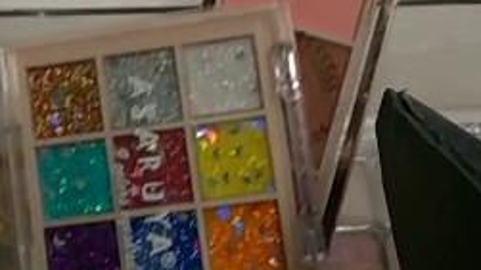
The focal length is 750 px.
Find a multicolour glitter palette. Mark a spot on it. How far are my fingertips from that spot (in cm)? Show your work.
Where the fingertips would meet: at (181, 110), depth ≈ 14.9 cm
Multicolour glitter palette: at (160, 135), depth ≈ 17.5 cm
Forward = object depth − fingertip depth = 17.5 − 14.9 = 2.6 cm
Right of the fingertips ≈ -0.6 cm
Down from the fingertips ≈ 0.9 cm
Total distance = √(forward² + right² + down²) = √(2.6² + (-0.6)² + 0.9²) = 2.8 cm
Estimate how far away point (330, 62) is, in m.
0.184
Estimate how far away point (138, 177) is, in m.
0.174
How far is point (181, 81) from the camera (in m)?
0.176
